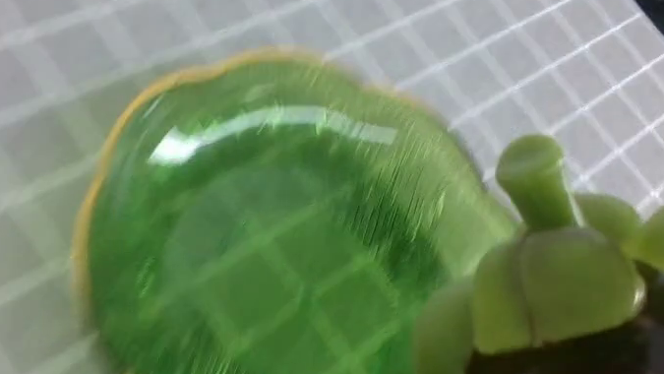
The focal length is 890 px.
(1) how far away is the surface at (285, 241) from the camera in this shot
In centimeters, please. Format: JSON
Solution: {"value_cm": 50.7}
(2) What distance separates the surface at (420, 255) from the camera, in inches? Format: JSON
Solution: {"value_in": 20.6}
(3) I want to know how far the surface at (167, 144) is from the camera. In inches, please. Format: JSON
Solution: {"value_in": 18.6}
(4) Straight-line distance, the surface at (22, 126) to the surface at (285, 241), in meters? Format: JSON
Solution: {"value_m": 0.155}
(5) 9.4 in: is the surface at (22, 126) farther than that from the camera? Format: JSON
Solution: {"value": true}
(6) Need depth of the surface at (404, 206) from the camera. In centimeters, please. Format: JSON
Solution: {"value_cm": 53.6}
